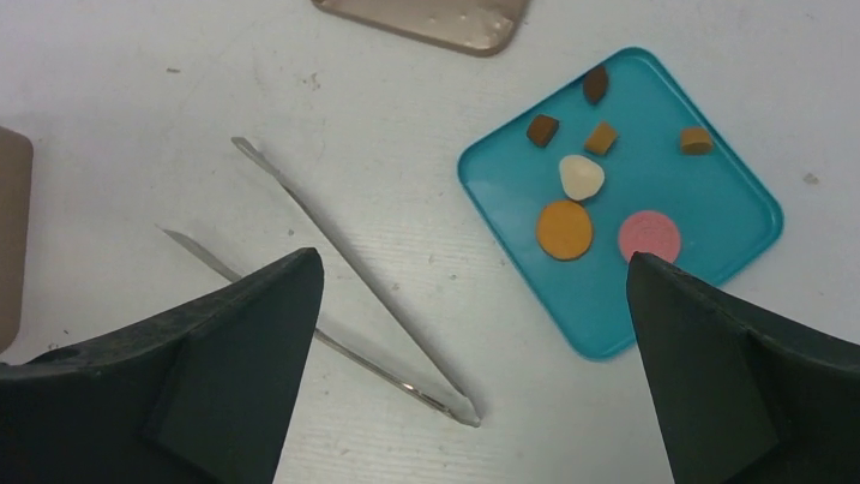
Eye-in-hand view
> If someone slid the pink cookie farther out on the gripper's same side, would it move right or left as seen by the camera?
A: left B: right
B: right
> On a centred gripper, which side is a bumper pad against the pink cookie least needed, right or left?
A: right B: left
B: left
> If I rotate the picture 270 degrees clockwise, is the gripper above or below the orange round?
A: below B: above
A: below
